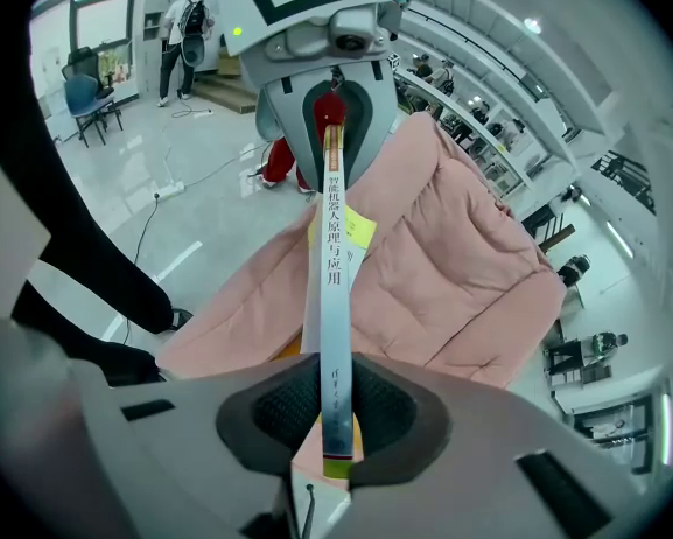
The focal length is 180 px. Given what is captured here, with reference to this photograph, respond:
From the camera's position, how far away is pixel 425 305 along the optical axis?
44.4 centimetres

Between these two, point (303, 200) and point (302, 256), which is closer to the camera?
point (302, 256)

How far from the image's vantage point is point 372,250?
420 mm

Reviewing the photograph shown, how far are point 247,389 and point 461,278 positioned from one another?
0.492 metres

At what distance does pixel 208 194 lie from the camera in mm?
951

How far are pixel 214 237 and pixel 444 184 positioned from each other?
1070mm

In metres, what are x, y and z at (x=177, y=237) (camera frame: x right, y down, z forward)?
(-0.883, -0.177, 0.783)

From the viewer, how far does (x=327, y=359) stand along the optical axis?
0.089 m

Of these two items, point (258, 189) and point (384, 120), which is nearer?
point (384, 120)

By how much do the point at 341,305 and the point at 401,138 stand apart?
1.242ft

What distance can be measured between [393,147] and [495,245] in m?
0.319

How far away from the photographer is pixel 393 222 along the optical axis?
385mm

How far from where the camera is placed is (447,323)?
0.425 meters

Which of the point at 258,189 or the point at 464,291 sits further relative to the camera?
the point at 258,189

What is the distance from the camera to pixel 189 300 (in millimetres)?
702

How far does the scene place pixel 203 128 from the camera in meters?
1.146

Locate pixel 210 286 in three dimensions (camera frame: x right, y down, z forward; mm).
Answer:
(-622, 84, 767)

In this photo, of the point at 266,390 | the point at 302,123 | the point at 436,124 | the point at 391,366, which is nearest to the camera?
the point at 266,390

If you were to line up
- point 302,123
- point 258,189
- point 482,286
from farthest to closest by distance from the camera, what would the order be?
point 258,189, point 482,286, point 302,123

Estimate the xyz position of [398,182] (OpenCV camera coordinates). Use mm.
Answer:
(126, -178, 327)

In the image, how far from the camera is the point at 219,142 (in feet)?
3.781

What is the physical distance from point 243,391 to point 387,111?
0.191m

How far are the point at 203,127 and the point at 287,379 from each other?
2142 mm
